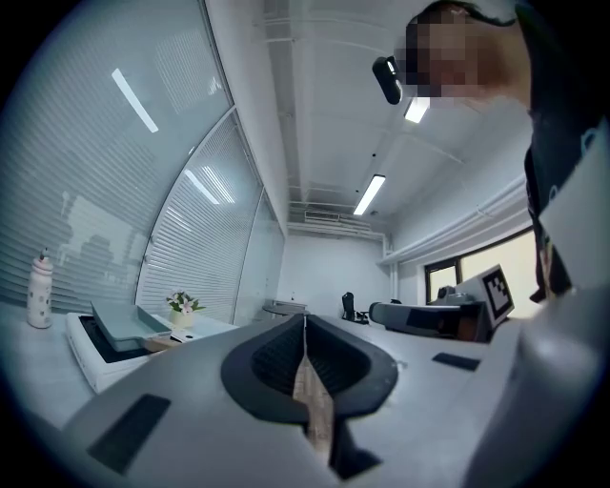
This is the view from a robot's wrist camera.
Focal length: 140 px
Prompt: Which is closest to the camera between the surface at (213, 285) and the surface at (409, 232)?
Response: the surface at (213, 285)

Prompt: does the surface at (357, 225) exceed 710 centimeters in distance from the camera
Write 1 for yes and 0 for no.
Response: 0

Prompt: The surface at (318, 154) from the surface at (357, 225), distance?
Response: Just about 224.6 centimeters.

Prompt: From where this photo was taken, how far away is the surface at (227, 176)?
Response: The camera is 108.8 centimeters from the surface at (227, 176).

